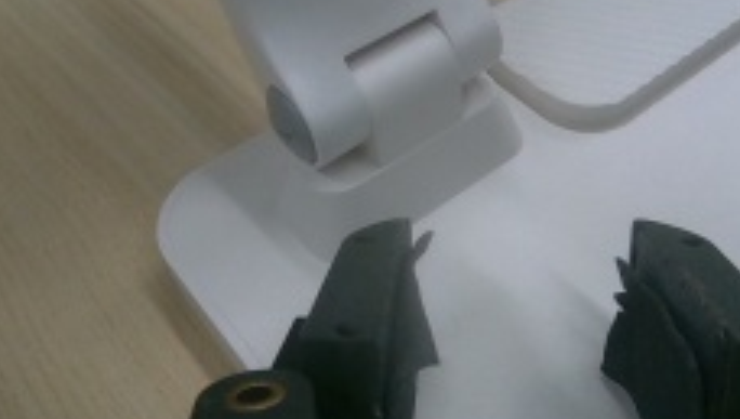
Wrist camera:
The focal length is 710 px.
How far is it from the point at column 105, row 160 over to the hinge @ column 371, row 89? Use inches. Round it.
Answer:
roughly 3 inches
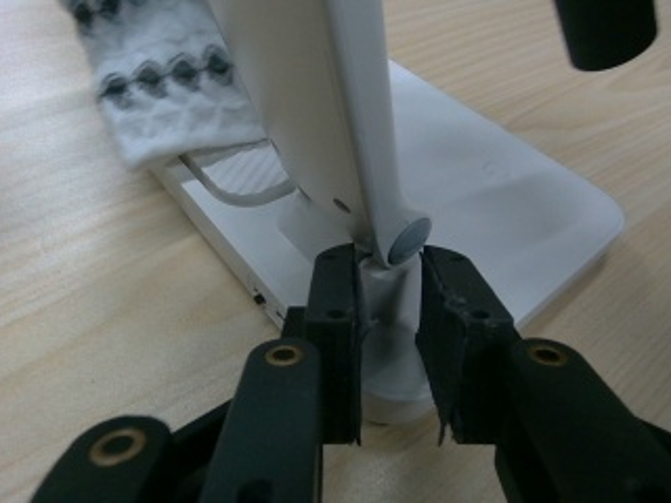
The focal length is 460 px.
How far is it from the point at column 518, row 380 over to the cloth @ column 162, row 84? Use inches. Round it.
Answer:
roughly 5 inches
